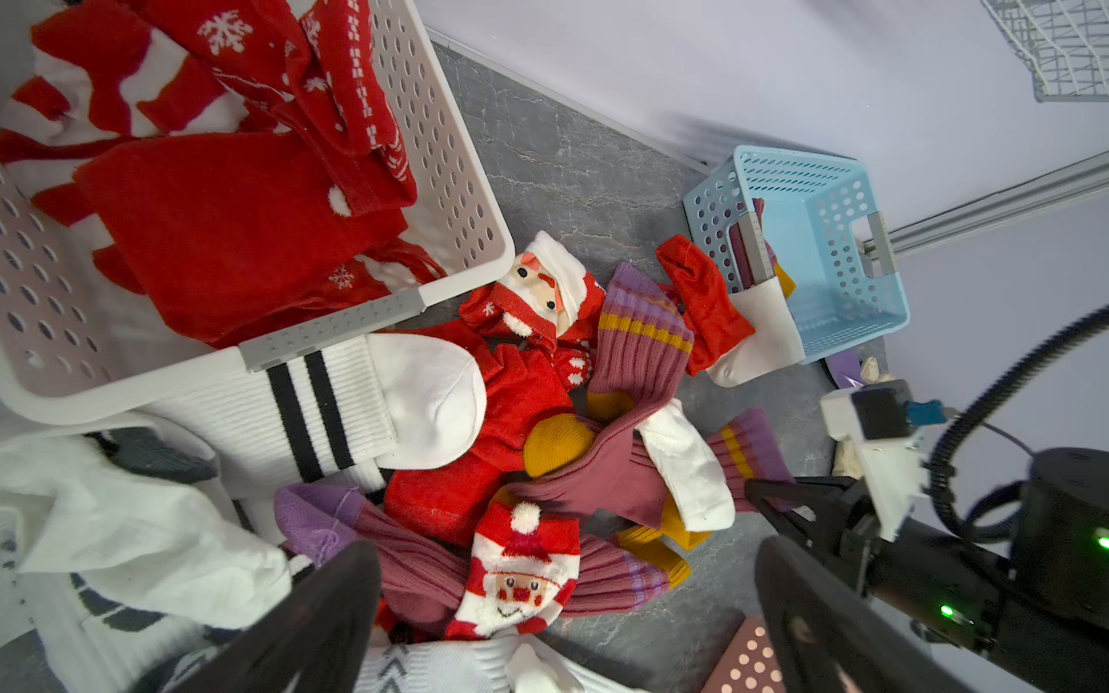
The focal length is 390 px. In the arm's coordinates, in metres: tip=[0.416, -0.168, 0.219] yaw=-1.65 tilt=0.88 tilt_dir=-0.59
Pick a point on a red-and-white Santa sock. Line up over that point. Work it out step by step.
Red-and-white Santa sock: pixel (525, 554)
Going straight down, the gripper lands at: (418, 498)
Offset right in the picture ≈ 0.070 m
Offset up in the picture ≈ -0.036 m
Picture right, in the arm's axes = (cos(yaw), sin(yaw)) = (cos(-1.65), sin(-1.65)) = (-0.079, -0.997)
Picture up, in the arm's axes = (-sin(yaw), cos(yaw)) = (0.997, -0.079)
Move = offset right × picture right + offset up × picture up = 0.070 × (-0.079, -0.997) + (-0.036) × (0.997, -0.079) = (-0.041, -0.067) m
Target = tip + move = (0.416, -0.168) + (-0.041, -0.067) = (0.375, -0.235) m
Distance to move = √((-0.041)² + (-0.067)²) = 0.079 m
Lined up before moving (within 0.02 m)? 0.079 ≥ 0.02, so no
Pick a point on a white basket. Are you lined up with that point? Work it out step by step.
White basket: pixel (121, 362)
Going straight down, the gripper lands at: (418, 498)
Offset right in the picture ≈ -0.149 m
Offset up in the picture ≈ 0.068 m
Picture right, in the arm's axes = (cos(yaw), sin(yaw)) = (cos(-1.65), sin(-1.65)) = (-0.079, -0.997)
Picture up, in the arm's axes = (-sin(yaw), cos(yaw)) = (0.997, -0.079)
Move = offset right × picture right + offset up × picture up = -0.149 × (-0.079, -0.997) + 0.068 × (0.997, -0.079) = (0.080, 0.143) m
Target = tip + move = (0.416, -0.168) + (0.080, 0.143) = (0.496, -0.025) m
Distance to move = √(0.080² + 0.143²) = 0.164 m
Lined up (within 0.02 m)? 0.164 ≥ 0.02, so no
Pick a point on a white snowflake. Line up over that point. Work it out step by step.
White snowflake: pixel (225, 30)
Going straight down, the gripper lands at: (418, 498)
Offset right in the picture ≈ -0.119 m
Offset up in the picture ≈ 0.213 m
Picture right, in the arm's axes = (cos(yaw), sin(yaw)) = (cos(-1.65), sin(-1.65)) = (-0.079, -0.997)
Picture up, in the arm's axes = (-sin(yaw), cos(yaw)) = (0.997, -0.079)
Move = offset right × picture right + offset up × picture up = -0.119 × (-0.079, -0.997) + 0.213 × (0.997, -0.079) = (0.222, 0.102) m
Target = tip + move = (0.416, -0.168) + (0.222, 0.102) = (0.638, -0.066) m
Distance to move = √(0.222² + 0.102²) = 0.244 m
Lined up before moving (within 0.02 m)? 0.244 ≥ 0.02, so no
